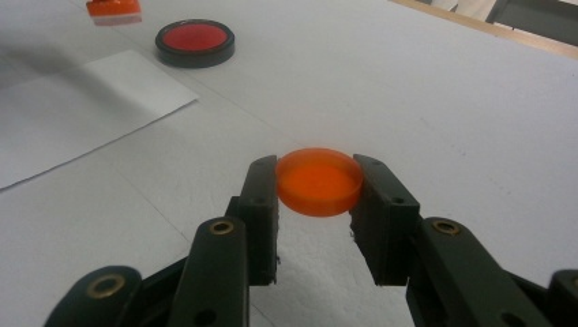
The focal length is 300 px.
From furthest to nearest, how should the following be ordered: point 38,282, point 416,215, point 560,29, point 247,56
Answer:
point 560,29 → point 247,56 → point 38,282 → point 416,215

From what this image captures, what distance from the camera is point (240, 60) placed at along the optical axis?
26.4 centimetres

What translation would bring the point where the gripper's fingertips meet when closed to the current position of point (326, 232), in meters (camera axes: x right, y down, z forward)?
(0.011, 0.029, 0.041)

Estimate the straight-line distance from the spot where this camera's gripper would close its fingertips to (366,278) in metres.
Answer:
0.061

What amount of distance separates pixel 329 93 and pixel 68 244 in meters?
0.194

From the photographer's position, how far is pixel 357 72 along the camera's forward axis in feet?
0.861

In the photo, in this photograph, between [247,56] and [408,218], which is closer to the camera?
[408,218]

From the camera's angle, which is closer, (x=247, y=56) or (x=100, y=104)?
(x=100, y=104)

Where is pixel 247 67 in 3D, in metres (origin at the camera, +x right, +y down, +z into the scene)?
(-0.036, -0.083, 0.256)

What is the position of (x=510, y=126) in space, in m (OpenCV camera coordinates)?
(0.171, -0.029, 0.226)

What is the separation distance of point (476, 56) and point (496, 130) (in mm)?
118

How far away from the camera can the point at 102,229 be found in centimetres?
14.6

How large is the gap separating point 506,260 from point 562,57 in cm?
29.0

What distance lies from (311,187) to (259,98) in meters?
0.161

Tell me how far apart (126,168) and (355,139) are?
14.5cm

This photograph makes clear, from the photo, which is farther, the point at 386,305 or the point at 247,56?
the point at 247,56

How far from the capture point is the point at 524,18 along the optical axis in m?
1.289

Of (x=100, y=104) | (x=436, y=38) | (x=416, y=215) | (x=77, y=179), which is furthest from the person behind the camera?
(x=436, y=38)

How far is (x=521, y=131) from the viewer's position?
222mm

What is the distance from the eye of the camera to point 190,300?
48 millimetres

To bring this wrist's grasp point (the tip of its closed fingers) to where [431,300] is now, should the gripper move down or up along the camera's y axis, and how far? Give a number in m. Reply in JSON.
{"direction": "down", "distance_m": 0.023}

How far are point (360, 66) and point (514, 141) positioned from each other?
13.5 cm

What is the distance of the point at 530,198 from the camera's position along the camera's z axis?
179 millimetres

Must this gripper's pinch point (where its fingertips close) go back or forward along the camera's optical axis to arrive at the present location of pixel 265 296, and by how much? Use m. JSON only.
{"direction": "forward", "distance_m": 0.018}

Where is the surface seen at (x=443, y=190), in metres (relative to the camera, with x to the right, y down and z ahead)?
(0.094, 0.016, 0.178)

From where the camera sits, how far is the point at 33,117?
0.196m

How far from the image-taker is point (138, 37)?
28.1cm
